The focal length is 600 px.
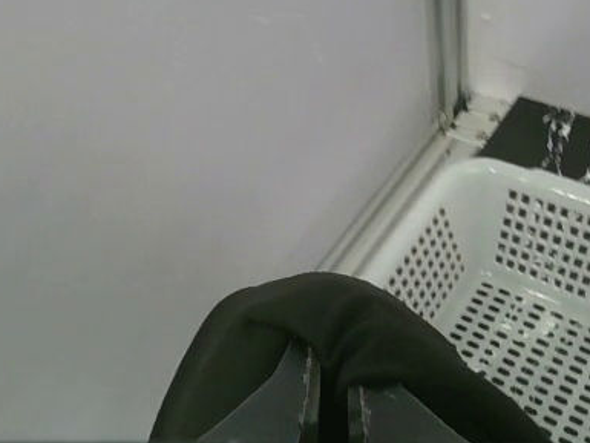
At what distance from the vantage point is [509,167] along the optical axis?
0.451 m

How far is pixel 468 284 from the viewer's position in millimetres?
506

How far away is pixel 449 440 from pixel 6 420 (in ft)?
1.215

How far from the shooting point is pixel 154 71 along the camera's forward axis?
0.371 m

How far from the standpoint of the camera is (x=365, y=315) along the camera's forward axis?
0.415ft

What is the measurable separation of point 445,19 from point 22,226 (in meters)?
0.447

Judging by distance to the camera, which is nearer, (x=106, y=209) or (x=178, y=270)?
(x=106, y=209)

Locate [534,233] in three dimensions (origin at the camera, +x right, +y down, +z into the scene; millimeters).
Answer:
(192, 10, 464)

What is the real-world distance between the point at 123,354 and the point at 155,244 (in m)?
0.086

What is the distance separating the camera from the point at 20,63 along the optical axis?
0.308 meters

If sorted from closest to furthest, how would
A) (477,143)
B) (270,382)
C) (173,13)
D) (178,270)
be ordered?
1. (270,382)
2. (173,13)
3. (178,270)
4. (477,143)

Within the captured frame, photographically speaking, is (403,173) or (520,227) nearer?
(520,227)

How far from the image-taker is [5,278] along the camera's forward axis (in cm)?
34.3

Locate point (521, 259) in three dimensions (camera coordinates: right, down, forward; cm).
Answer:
(19.0, 3.2, 48.3)

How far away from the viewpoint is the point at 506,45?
1.996ft

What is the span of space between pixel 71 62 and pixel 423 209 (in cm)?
25.6

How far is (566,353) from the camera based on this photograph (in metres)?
0.453

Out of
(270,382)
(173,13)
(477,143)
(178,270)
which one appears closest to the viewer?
(270,382)

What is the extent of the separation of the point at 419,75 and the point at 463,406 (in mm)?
549

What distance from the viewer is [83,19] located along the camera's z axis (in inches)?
12.81

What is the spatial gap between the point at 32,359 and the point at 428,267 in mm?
284

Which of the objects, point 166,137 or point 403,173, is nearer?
point 166,137

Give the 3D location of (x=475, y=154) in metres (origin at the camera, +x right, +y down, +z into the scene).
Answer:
(0.192, -0.071, 0.626)
